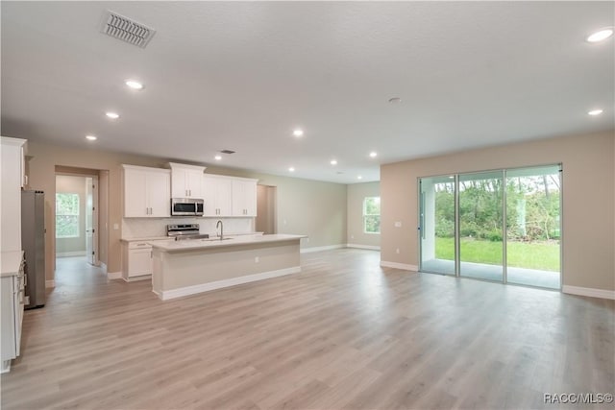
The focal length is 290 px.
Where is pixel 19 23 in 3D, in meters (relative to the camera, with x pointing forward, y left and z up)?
(1.97, 1.94, 1.22)

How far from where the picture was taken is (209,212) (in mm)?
7305

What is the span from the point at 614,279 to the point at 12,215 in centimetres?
859

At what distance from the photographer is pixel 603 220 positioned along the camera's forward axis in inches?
182

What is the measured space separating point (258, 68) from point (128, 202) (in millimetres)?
4833

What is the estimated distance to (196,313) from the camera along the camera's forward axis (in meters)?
3.94

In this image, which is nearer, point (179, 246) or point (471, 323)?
point (471, 323)

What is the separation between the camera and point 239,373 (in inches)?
98.1

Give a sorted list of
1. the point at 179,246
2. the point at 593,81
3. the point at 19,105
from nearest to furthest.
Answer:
1. the point at 593,81
2. the point at 19,105
3. the point at 179,246

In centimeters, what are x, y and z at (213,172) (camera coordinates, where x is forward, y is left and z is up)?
(786, 252, 88)

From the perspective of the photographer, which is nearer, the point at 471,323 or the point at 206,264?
the point at 471,323

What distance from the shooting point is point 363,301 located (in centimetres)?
444

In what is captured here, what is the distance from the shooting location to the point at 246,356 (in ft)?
9.09

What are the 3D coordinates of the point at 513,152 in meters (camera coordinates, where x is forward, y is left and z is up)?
(5.47, -3.86, 0.99)

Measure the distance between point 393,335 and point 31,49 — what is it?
13.8ft

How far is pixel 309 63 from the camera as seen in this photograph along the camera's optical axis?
8.21 feet

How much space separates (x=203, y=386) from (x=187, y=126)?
3.39 meters

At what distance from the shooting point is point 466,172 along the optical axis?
608cm

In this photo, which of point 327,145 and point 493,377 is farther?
point 327,145

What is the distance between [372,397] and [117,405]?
1828 millimetres

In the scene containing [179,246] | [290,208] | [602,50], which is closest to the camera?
[602,50]

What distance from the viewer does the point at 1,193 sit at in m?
3.58

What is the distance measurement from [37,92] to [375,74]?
3474 millimetres
